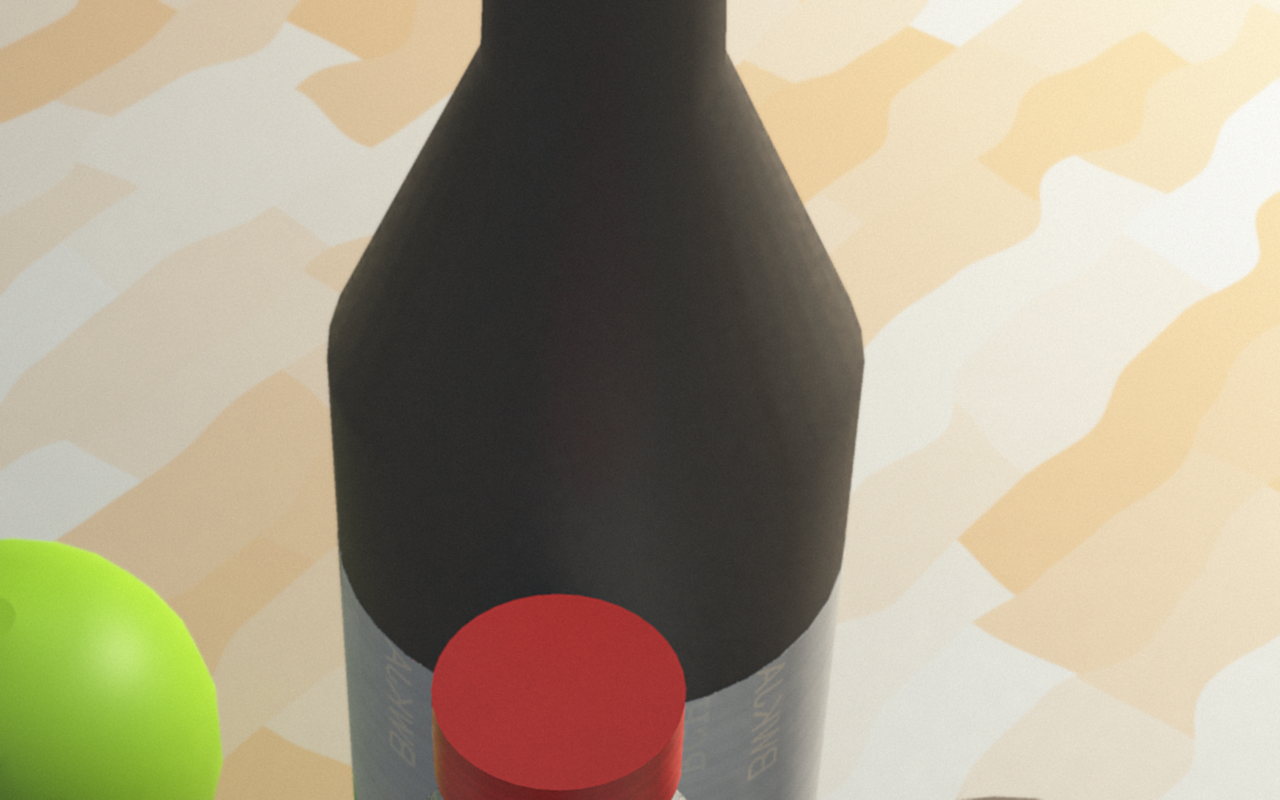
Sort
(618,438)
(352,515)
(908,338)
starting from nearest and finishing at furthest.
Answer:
(618,438)
(352,515)
(908,338)

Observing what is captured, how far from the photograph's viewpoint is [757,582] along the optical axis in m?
0.41

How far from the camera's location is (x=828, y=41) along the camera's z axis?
2.552ft

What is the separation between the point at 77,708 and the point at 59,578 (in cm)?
2.8

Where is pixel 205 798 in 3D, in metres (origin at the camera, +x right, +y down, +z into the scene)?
(-0.080, 0.073, 0.551)

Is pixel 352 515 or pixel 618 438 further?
pixel 352 515

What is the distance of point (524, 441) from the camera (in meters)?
0.39

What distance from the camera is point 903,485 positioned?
0.66m

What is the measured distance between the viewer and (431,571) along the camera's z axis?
41.0cm

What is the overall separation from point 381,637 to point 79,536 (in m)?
0.23

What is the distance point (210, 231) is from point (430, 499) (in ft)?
1.09

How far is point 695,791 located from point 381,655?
0.05 metres

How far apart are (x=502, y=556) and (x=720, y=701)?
0.04m

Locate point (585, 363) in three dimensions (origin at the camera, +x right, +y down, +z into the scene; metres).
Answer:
(-0.007, -0.005, 0.387)

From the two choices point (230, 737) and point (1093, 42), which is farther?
point (1093, 42)

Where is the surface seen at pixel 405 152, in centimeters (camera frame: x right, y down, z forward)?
(-5.8, -6.1, 74.1)

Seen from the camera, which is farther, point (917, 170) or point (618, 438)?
point (917, 170)

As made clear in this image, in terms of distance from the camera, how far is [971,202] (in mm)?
733

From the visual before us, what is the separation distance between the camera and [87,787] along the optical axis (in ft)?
1.72

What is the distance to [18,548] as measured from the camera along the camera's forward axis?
1.810ft

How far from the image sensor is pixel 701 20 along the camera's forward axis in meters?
0.37

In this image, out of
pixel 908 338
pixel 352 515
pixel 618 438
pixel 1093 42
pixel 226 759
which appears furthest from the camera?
pixel 1093 42

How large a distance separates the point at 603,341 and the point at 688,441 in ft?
0.06
